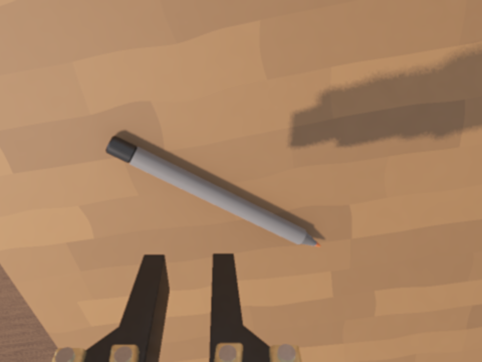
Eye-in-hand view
Where is the point at (324, 335) left-right relative to the gripper fingers, and how far (inches)? Tell me briefly.
3.6 in to the right, approximately.

Operator question: is the point at (103, 136) on the right of the gripper?
no

Please check if the fingers are aligned to the point at (132, 269) within 1.6 in.
no

